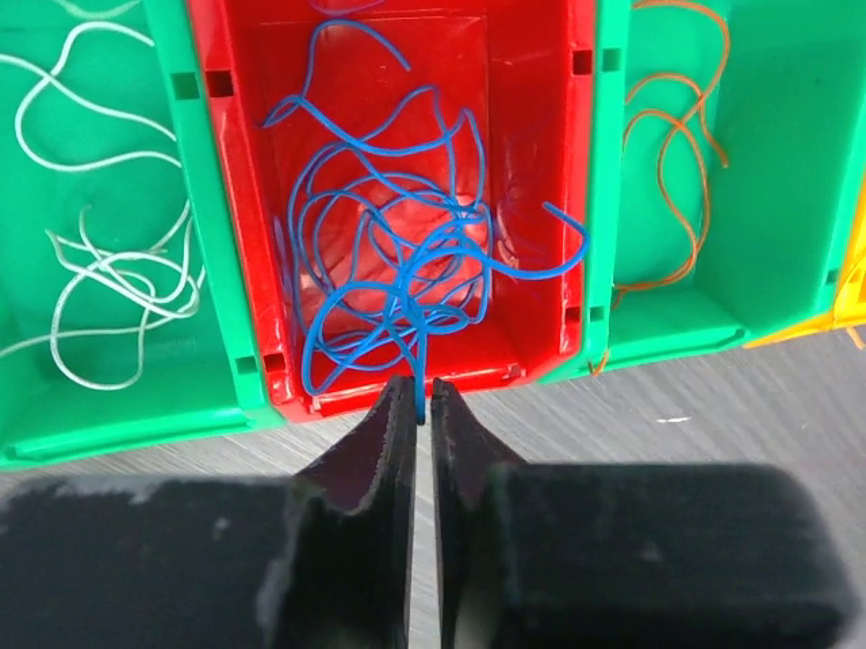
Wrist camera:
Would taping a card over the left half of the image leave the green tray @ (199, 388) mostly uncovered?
no

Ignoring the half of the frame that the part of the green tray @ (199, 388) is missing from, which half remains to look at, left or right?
left

